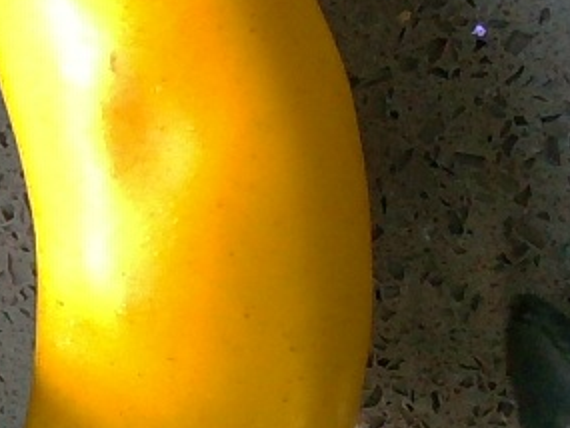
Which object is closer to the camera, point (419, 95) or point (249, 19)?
point (249, 19)

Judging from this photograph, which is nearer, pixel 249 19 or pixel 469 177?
pixel 249 19

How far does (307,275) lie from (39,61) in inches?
1.37

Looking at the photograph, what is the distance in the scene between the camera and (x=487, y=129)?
105mm

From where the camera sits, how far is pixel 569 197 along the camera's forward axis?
10.6 cm

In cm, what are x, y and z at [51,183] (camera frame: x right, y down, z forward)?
(-2.4, -0.3, 8.1)

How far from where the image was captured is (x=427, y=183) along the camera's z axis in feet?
0.356

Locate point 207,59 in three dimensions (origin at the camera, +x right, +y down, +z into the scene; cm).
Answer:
(-0.8, -1.5, 7.6)

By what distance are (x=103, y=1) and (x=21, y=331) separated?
6.7 cm

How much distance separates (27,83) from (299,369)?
4.0 cm

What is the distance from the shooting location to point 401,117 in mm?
107

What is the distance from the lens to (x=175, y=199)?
77 mm

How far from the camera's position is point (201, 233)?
77mm

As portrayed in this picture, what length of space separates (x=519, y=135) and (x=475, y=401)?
3.7 cm

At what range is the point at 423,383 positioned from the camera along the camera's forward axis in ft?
0.381

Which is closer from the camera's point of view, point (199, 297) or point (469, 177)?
point (199, 297)

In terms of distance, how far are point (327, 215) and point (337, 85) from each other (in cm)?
1.4

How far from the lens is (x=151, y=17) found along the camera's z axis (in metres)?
0.075

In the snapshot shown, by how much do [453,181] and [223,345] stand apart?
1.71 inches

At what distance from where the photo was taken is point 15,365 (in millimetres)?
125

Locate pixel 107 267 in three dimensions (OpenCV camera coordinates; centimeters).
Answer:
(-1.8, 0.5, 7.9)
